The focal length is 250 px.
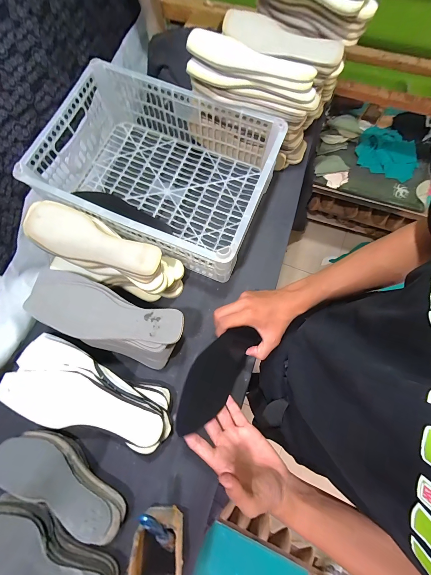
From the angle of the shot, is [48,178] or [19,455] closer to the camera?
[19,455]

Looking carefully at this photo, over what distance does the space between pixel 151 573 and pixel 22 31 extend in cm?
106.6

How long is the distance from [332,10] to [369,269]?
0.490 m

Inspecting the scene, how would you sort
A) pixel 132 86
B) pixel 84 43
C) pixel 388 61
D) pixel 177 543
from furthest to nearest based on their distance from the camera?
pixel 388 61 → pixel 84 43 → pixel 132 86 → pixel 177 543

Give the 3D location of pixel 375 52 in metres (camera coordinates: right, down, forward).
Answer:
(0.464, -0.680, 0.736)

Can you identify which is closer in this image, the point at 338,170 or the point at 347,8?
the point at 347,8

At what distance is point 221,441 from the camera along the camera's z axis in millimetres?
358

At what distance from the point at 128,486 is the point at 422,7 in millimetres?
1390

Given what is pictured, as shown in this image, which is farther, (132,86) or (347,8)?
(132,86)

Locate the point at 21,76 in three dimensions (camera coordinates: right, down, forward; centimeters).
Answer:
(-41.3, -44.9, 53.9)

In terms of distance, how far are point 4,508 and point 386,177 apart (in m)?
1.317

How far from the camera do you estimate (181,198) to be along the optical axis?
607 mm

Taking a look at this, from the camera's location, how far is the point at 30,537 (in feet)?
1.369

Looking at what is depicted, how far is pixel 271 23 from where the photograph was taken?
19.97 inches

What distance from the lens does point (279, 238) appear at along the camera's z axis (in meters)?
0.589

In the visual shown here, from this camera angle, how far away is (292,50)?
0.492 meters

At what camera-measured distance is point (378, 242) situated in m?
0.396

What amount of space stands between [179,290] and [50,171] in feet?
1.202

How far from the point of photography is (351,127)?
36.57 inches

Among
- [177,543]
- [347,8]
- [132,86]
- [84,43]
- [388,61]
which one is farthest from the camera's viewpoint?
[388,61]

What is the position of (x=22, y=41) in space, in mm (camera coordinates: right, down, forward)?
(-393, -498, 515)

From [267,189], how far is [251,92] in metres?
0.198

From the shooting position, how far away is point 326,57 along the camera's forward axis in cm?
48.2
